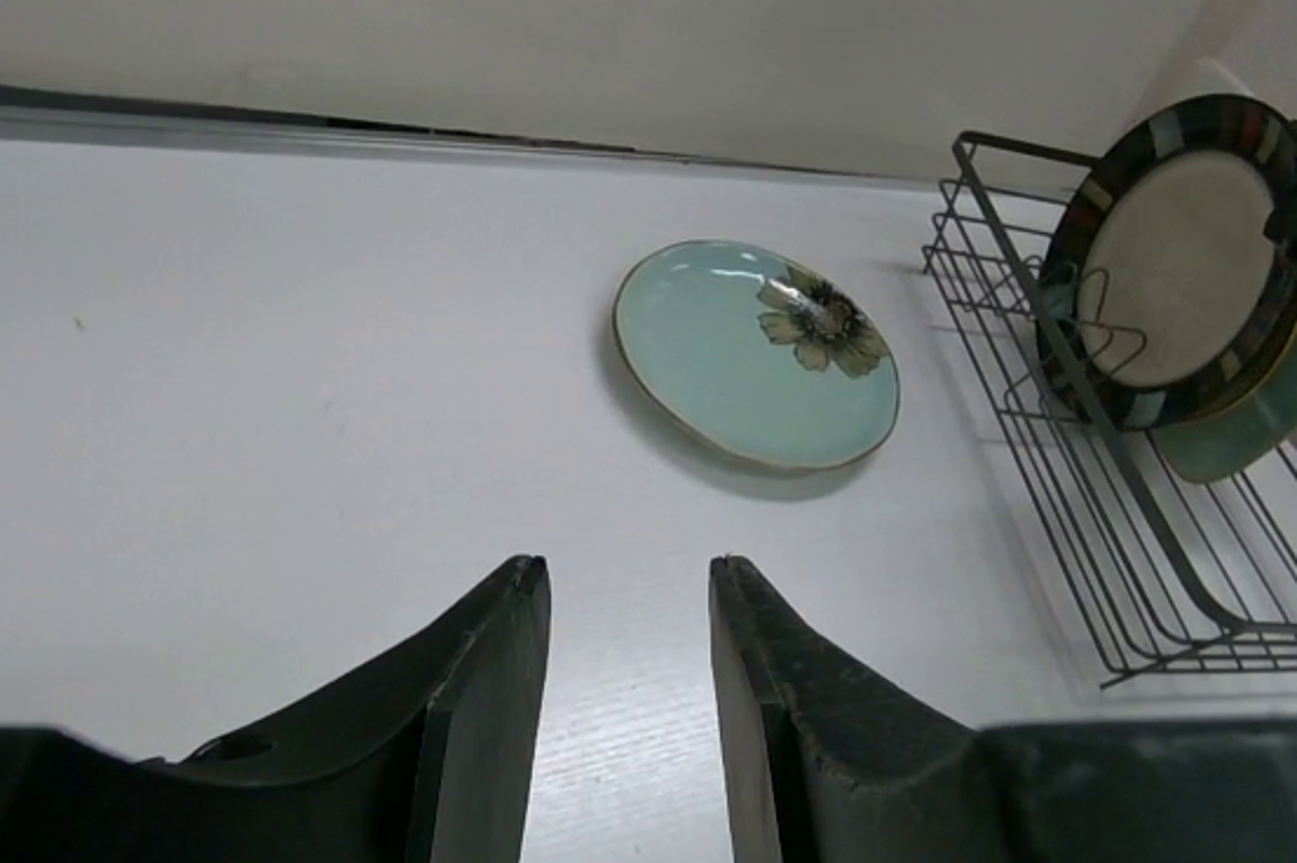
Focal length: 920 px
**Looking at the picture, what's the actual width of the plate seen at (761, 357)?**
0.198 m

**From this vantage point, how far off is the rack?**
0.637 m

